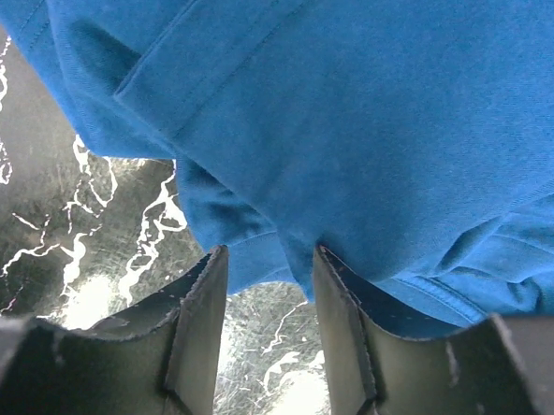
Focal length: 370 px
<question>Who's closer to the camera, the point at (109, 35) or the point at (51, 260)?</question>
<answer>The point at (109, 35)</answer>
<question>Depth estimate for the point at (432, 233), please.</question>
<answer>115 mm</answer>
<question>How far is the point at (2, 53) from the point at (395, 293)?</question>
<answer>233 mm</answer>
<question>Tell me the distance from the viewpoint to the point at (2, 53).</question>
<answer>172 mm</answer>
<question>Would you say the point at (221, 148) is behind the point at (395, 293), depth-wise, from the camera's view?</question>
<answer>No</answer>
<question>Estimate the camera's range to the point at (103, 67).</question>
<answer>127 mm</answer>
